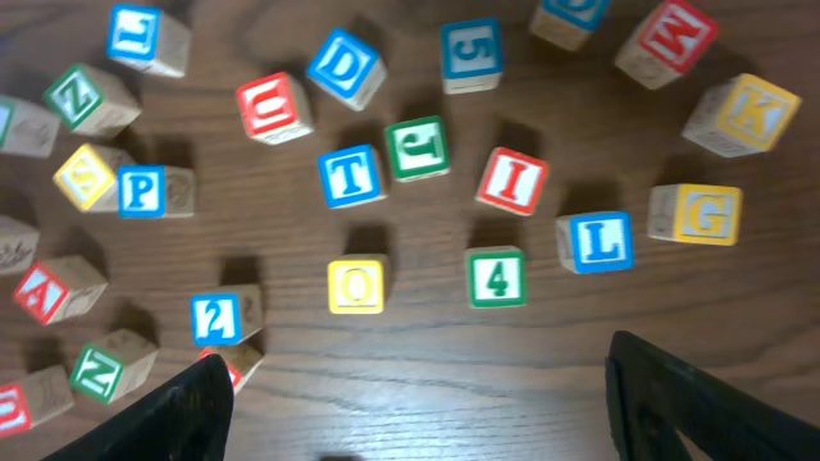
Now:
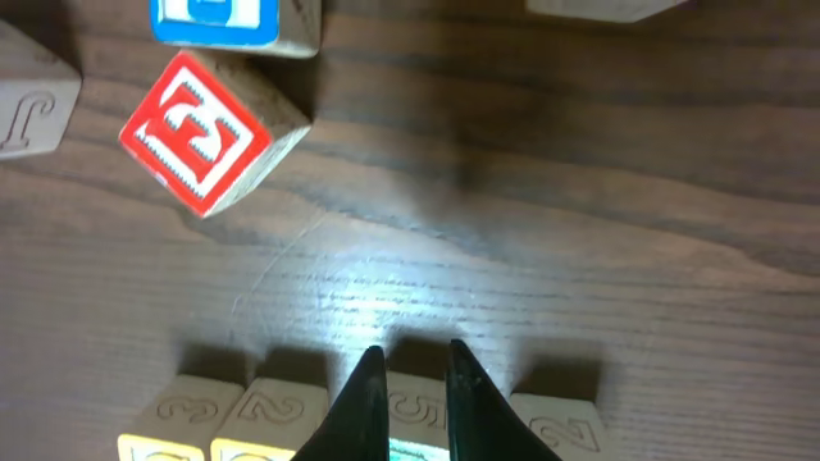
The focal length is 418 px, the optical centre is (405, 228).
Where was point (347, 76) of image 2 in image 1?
[276, 334]
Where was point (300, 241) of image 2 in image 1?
[263, 413]
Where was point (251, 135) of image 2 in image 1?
[234, 377]
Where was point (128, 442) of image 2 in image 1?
out of view
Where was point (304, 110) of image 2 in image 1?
[259, 351]
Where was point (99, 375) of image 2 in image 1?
out of view
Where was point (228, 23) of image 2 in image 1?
[223, 337]
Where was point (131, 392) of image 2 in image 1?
out of view
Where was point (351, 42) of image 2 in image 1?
[276, 321]
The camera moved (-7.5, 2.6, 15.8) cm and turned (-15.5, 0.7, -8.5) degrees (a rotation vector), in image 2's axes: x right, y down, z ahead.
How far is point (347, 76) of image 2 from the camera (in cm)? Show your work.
Match in image 1: (276, 334)
Lens distortion: small
Without the rotation = (276, 334) rotated by (15.5, -0.7, 8.5) degrees = (268, 199)
Parallax in y = 199 − 76 = 123 px
Pixels from centre = 199 − 228 = -29 px
Depth = (focal length × move down − pixels from centre × move ahead) ÷ parallax = (418 × 2.6 − (-29) × 15.8) ÷ 123 = (1086.8 − (-458.2)) ÷ 123 = 1545 ÷ 123 = 12.6 cm
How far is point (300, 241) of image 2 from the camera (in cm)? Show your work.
Match in image 1: (263, 413)
Lens distortion: small
Without the rotation = (263, 413) rotated by (15.5, -0.7, 8.5) degrees = (251, 269)
Parallax in x = 251 − 300 = -49 px
Pixels from centre = 251 − 405 = -154 px
Depth = (focal length × move right − pixels from centre × move ahead) ÷ parallax = (418 × (-7.5) − (-154) × 15.8) ÷ (-49) = (-3135 − (-2433.2)) ÷ (-49) = -701.8 ÷ (-49) = 14.3 cm
